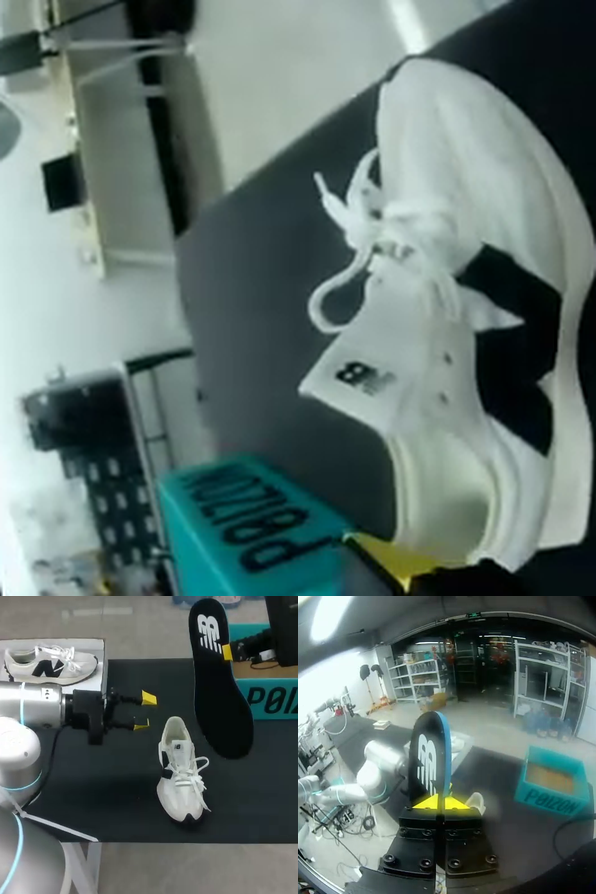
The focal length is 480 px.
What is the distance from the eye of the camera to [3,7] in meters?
2.66

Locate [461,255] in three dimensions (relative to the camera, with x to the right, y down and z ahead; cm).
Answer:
(7.7, -2.1, 21.4)

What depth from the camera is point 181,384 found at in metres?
3.19

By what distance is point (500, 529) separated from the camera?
0.626ft

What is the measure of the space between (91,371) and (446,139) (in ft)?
10.05

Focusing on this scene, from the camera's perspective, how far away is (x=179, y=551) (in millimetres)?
698

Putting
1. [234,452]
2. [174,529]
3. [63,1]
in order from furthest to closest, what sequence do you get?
1. [63,1]
2. [234,452]
3. [174,529]

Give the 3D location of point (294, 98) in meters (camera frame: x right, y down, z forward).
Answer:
(0.025, -0.806, 1.824)

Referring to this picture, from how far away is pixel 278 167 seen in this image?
498 mm

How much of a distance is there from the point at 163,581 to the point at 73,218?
8.596ft

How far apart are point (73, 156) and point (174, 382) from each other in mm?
1660

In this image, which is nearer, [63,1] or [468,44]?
[468,44]

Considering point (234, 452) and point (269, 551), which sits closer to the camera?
point (269, 551)

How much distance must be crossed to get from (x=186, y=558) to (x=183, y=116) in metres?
2.84

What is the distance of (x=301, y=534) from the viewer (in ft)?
1.54

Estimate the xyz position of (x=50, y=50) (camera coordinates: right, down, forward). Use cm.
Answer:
(-151.2, -174.8, 260.3)

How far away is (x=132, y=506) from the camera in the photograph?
8.648 feet

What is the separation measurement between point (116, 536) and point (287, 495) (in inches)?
102.96

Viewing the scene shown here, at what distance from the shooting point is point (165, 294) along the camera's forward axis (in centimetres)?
313.3

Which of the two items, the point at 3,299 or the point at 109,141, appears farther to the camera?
the point at 109,141

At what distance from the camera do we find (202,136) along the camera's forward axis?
2.77 m

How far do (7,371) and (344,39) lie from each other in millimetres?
2720

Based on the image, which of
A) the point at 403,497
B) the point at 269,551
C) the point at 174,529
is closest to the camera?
the point at 403,497
